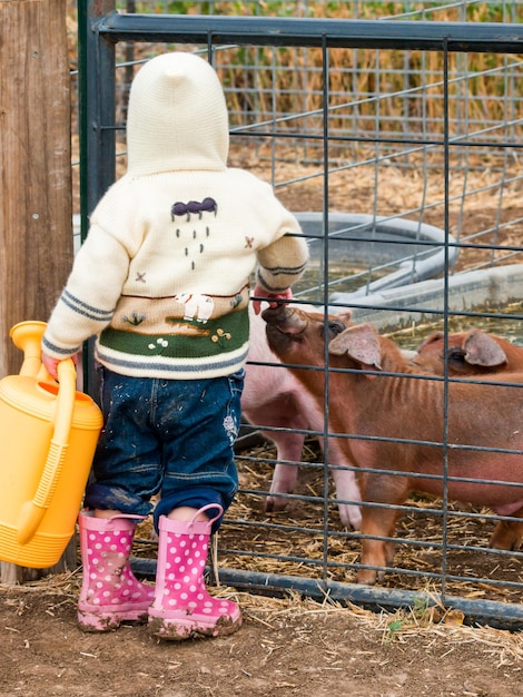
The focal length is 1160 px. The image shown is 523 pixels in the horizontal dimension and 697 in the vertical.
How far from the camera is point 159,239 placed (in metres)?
2.84

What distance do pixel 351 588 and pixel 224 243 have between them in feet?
3.62

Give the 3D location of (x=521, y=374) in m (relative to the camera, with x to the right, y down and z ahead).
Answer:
(0.83, 0.08, 3.72)

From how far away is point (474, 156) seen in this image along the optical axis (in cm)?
1027

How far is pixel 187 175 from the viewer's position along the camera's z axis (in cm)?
288

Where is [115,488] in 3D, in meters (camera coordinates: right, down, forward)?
(-0.39, 0.37, 3.11)

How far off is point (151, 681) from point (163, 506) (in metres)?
0.45

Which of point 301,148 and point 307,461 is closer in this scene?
point 307,461

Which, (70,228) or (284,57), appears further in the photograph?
(284,57)

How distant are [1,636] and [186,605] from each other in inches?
20.2

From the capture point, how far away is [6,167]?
323 cm

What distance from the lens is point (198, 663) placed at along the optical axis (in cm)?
299

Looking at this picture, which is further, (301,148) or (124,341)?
(301,148)

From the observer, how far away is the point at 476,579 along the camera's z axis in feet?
10.5

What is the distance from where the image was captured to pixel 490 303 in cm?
586

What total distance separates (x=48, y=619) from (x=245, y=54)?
25.0 feet

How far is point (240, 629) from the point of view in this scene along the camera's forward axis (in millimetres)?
3186

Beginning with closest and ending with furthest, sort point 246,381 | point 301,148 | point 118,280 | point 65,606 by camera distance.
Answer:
point 118,280 < point 65,606 < point 246,381 < point 301,148

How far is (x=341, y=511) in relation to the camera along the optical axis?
4.17 metres

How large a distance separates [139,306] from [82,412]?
0.30 metres

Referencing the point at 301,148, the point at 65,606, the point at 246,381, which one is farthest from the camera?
the point at 301,148

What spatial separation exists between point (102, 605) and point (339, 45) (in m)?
1.63

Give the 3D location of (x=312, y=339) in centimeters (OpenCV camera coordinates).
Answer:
(17, -3, 384)
